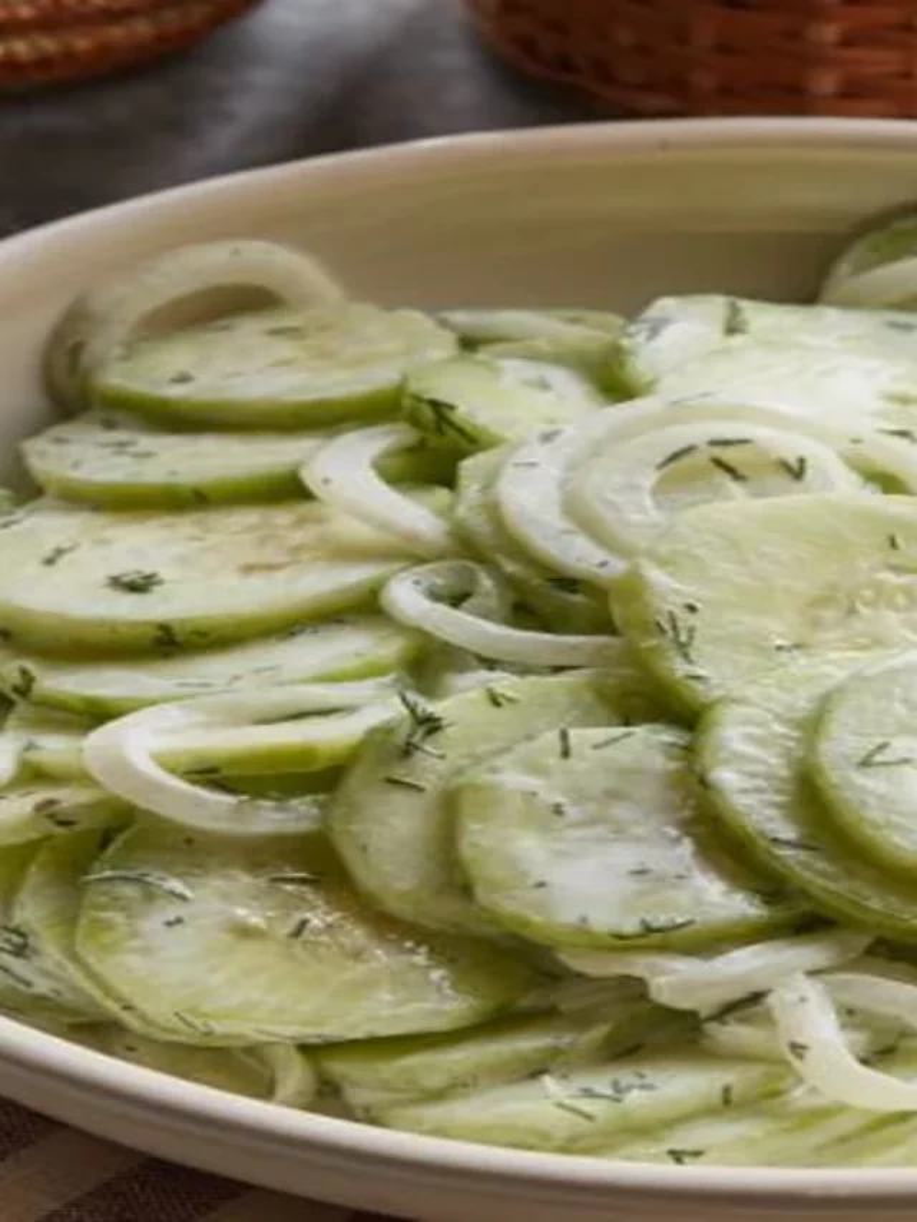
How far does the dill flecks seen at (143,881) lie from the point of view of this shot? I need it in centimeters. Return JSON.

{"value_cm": 37.7}

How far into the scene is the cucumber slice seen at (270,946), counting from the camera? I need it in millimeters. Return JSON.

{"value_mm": 368}

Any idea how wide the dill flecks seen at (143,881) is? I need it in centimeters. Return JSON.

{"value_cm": 0.2}

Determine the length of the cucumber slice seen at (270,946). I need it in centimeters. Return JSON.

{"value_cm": 4.7}

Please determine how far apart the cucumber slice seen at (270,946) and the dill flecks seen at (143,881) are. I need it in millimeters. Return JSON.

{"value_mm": 18}

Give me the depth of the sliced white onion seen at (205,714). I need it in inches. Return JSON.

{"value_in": 15.6}

